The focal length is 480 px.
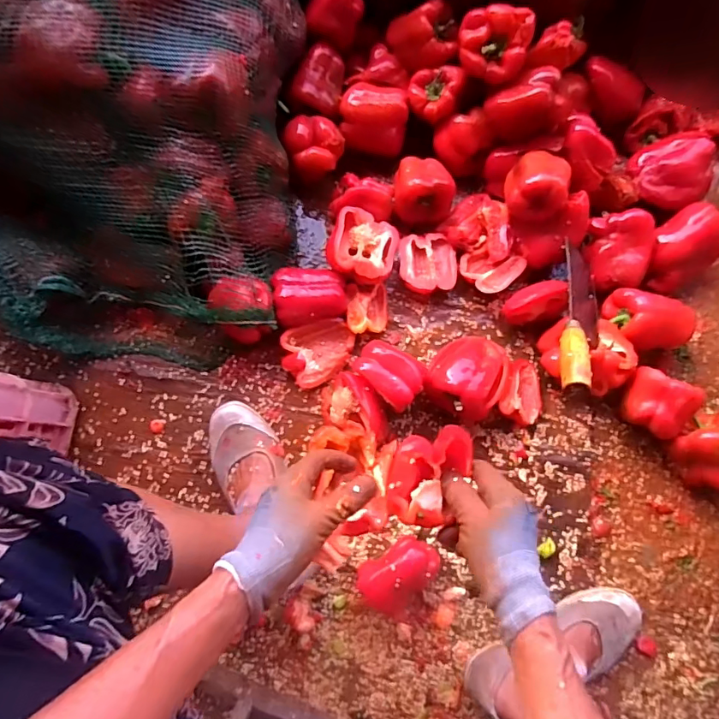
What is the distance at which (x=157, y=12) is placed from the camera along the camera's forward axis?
1.793ft

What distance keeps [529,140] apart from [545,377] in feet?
1.158

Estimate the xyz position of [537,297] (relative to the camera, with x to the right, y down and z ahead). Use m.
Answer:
(0.243, -0.085, 0.659)

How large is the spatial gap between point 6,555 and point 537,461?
1.954 ft

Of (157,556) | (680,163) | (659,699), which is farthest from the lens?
(680,163)

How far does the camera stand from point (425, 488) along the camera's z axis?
43.0 centimetres

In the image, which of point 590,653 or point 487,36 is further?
point 487,36

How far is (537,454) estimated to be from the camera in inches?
26.52

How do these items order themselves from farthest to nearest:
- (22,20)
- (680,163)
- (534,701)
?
1. (680,163)
2. (22,20)
3. (534,701)

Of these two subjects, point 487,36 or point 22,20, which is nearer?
point 22,20

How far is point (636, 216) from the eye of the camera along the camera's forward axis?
679 mm

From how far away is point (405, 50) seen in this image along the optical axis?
2.293ft

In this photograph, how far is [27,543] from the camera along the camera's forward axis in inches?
12.00

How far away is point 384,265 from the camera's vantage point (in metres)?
0.675

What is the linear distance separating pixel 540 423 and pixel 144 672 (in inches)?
21.90

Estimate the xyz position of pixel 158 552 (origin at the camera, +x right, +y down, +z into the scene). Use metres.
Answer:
(-0.165, 0.159, 0.398)

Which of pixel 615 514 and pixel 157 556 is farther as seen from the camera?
pixel 615 514

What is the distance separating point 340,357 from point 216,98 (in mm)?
357

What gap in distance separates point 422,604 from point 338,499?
1.115ft

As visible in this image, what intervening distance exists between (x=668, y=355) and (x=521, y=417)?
0.876 feet

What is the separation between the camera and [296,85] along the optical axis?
702 millimetres

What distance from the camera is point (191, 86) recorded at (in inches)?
22.18

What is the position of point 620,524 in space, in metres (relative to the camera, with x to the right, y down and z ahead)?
(0.362, 0.228, 0.671)
